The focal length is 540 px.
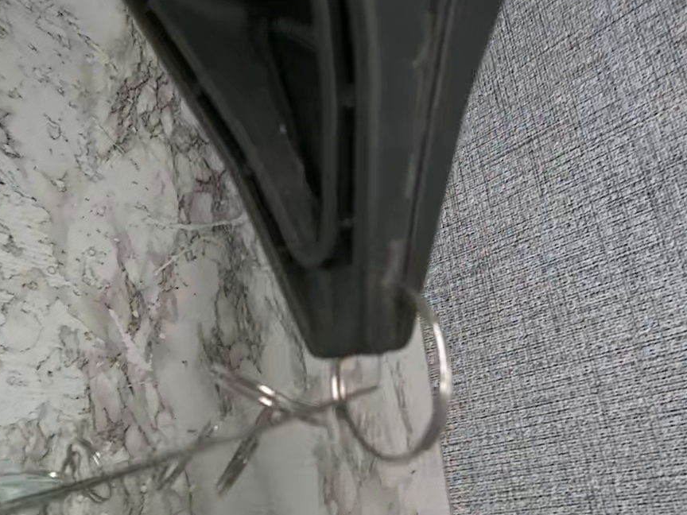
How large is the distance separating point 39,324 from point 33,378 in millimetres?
32

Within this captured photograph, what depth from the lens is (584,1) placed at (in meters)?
0.693

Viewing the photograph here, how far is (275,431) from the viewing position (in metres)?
0.444

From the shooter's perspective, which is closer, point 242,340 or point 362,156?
point 362,156

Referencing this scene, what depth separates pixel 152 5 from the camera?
94mm

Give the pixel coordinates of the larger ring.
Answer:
(417,403)

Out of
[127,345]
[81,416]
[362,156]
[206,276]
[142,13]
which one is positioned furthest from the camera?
[206,276]

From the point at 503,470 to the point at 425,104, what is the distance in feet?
2.067

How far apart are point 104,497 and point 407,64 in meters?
0.340

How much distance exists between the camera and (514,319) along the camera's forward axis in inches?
25.82

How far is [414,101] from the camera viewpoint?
0.232 ft

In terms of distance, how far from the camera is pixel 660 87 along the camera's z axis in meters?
0.608

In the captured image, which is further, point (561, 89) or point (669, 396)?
point (561, 89)

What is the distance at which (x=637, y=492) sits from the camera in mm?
524

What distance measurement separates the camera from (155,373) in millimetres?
381

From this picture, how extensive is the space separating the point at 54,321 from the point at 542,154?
0.576 metres

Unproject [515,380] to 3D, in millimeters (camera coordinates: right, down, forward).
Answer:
(213, 143, 636)

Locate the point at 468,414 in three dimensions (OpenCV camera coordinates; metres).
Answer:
(0.161, 0.190, 0.660)
